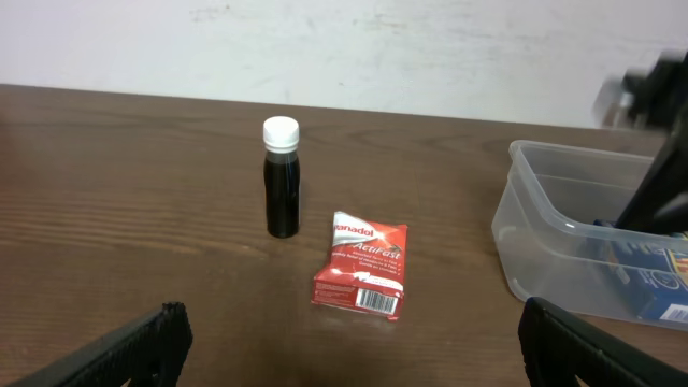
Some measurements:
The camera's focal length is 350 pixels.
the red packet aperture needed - 0.06 m.
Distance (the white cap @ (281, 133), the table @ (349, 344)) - 0.17 m.
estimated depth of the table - 0.26 m.
